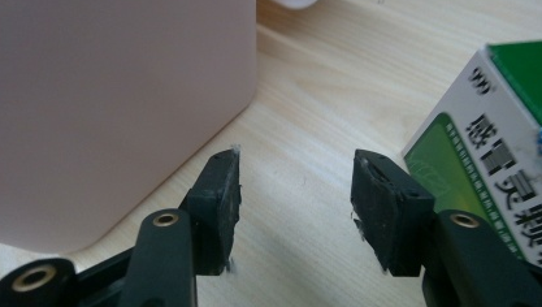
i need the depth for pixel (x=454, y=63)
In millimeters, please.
Approx. 210 mm.
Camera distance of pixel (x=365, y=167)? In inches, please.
Approx. 3.6 in.
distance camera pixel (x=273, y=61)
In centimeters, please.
Approx. 20.8 cm.
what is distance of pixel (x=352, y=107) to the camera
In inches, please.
Approx. 7.3 in.
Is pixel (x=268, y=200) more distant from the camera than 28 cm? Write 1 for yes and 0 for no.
0
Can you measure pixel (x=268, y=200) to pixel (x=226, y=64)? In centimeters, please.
Approx. 7.3 cm.
